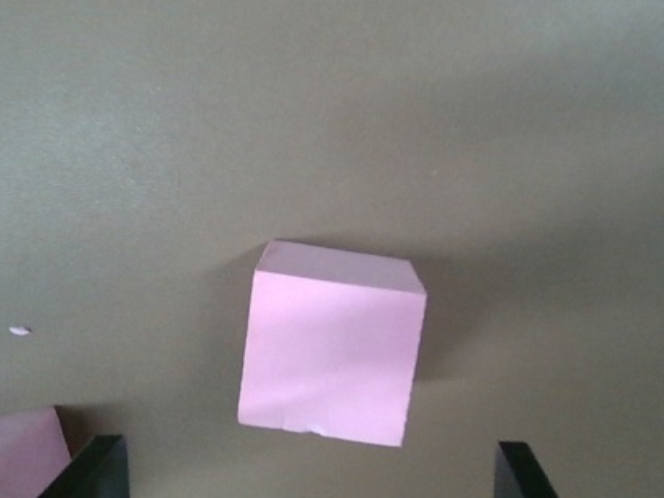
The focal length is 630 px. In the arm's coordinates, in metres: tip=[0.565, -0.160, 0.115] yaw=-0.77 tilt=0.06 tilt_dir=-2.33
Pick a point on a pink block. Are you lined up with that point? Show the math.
Pink block: pixel (334, 332)
Where the gripper would land: (323, 381)
Gap right in the picture ≈ 0.005 m
Gap up in the picture ≈ 0.018 m
Picture right, in the arm's axes = (cos(yaw), sin(yaw)) = (cos(-0.77), sin(-0.77)) = (0.718, -0.696)
Picture up, in the arm's axes = (-sin(yaw), cos(yaw)) = (0.696, 0.718)
Move = gap right × picture right + gap up × picture up = 0.005 × (0.718, -0.696) + 0.018 × (0.696, 0.718) = (0.016, 0.009) m
Target = tip + move = (0.565, -0.160) + (0.016, 0.009) = (0.581, -0.151) m
Length of the move = √(0.016² + 0.009²) = 0.018 m
Lined up (within 0.02 m)? 0.018 < 0.02, so yes
